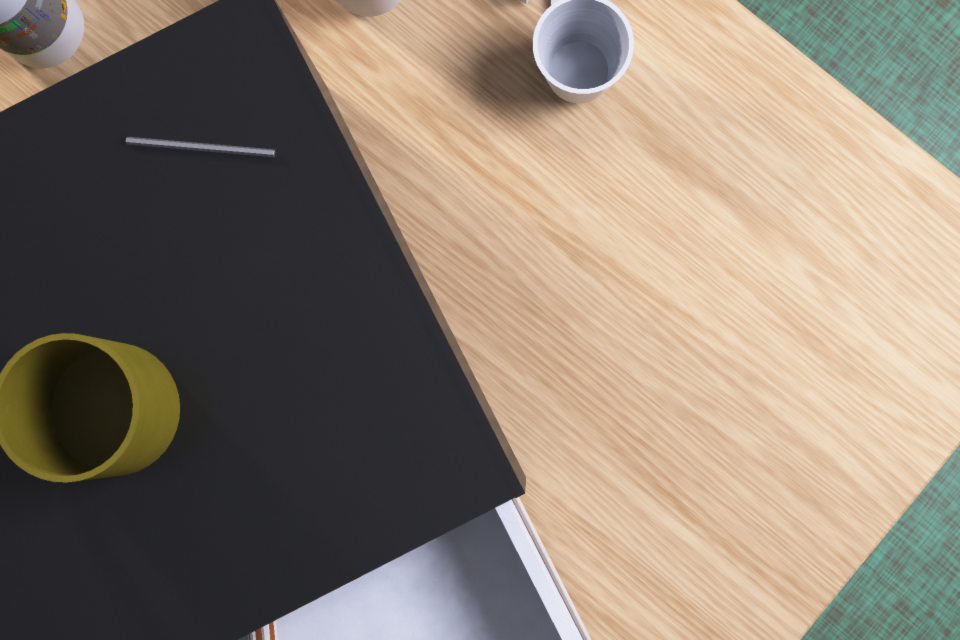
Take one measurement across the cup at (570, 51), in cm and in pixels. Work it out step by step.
Real size: about 6.5 cm
Edge pixels: (533, 51), (632, 51)
Size in the image = 632 - 533 = 99 px
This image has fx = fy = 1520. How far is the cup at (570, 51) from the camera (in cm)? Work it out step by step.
Depth = focal length * real size / size in the image = 1520 * 6.5 / 99 = 99.8 cm
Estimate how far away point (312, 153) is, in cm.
82.2
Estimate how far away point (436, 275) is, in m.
1.070
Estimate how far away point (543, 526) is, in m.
1.056
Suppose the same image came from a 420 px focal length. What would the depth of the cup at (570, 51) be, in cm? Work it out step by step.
Depth = focal length * real size / size in the image = 420 * 6.5 / 99 = 27.6 cm
